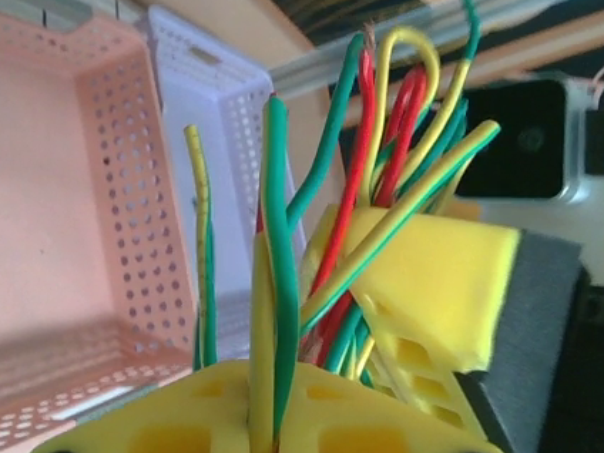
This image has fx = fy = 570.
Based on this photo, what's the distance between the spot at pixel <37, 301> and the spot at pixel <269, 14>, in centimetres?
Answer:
49.0 cm
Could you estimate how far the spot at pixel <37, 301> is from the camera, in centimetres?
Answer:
41.1 cm
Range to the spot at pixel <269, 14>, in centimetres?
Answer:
73.0 cm
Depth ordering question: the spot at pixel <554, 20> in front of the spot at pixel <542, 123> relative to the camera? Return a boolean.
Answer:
False
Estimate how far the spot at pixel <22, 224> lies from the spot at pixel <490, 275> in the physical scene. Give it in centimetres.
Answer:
38.1 cm
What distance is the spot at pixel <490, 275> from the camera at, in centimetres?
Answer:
12.4 cm
